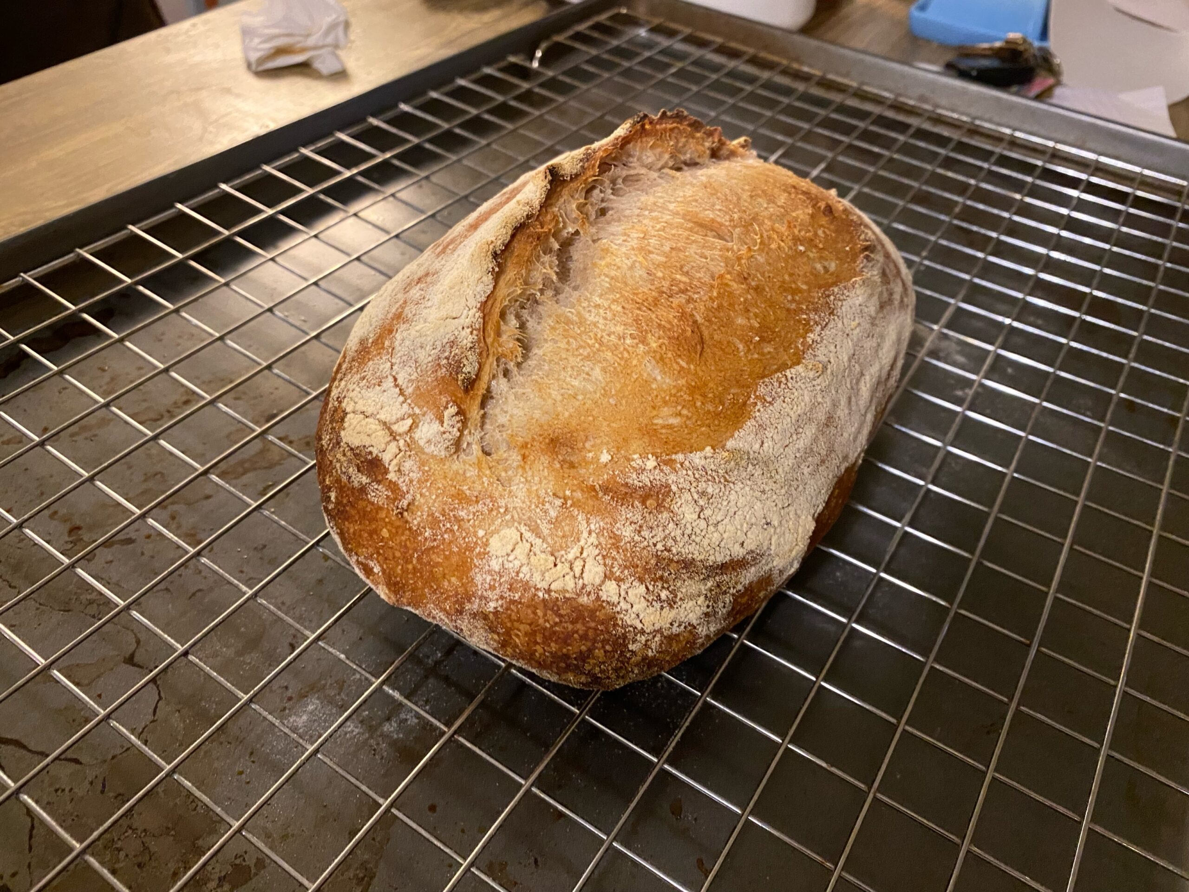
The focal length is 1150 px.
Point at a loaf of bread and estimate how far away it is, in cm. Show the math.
Location: (612, 402)
Opposite edges: (370, 583), (865, 217)
Apparent size = √((865 − 370)² + (583 − 217)²) = 616 px
Real size ≈ 22.5 cm
Distance = focal length × real size / apparent size = 1150 × 22.5 / 616 = 42.0 cm
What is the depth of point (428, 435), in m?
0.407
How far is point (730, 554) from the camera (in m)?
0.409
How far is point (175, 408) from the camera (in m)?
0.502
